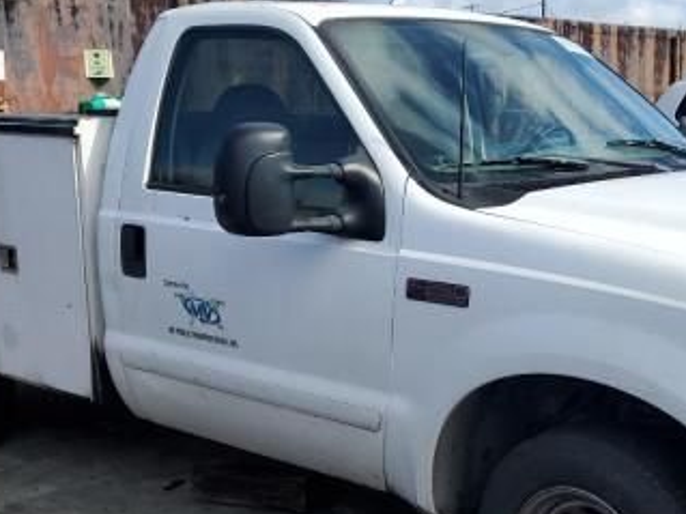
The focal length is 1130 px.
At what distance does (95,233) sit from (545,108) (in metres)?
1.83

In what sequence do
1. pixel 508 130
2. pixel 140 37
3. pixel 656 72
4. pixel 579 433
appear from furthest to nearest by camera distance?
1. pixel 656 72
2. pixel 140 37
3. pixel 508 130
4. pixel 579 433

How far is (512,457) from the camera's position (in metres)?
3.23

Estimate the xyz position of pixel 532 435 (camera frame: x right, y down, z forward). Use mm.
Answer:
(574, 542, 3386)

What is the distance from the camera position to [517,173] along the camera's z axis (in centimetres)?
359

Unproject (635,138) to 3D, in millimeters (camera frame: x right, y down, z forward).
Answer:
(1066, -433, 4093)

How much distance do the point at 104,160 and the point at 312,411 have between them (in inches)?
58.8

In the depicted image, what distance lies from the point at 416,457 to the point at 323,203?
2.81 ft

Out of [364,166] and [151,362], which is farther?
[151,362]

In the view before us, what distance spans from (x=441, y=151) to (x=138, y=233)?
4.40 ft

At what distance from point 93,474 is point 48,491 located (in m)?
0.26

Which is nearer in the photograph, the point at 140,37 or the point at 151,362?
the point at 151,362

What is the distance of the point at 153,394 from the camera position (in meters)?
4.46

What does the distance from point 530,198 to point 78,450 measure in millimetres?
3241

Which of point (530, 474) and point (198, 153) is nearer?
point (530, 474)

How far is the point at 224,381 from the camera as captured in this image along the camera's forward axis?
4.08 meters

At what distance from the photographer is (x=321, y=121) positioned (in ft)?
12.5

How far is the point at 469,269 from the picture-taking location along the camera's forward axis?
325 cm

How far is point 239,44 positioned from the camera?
4.17 meters

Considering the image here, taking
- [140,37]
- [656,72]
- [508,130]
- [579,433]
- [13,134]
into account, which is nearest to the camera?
[579,433]

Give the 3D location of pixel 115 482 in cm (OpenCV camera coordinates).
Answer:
(-104, 104, 526)

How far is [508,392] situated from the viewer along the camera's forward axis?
11.2ft

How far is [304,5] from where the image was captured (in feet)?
13.4
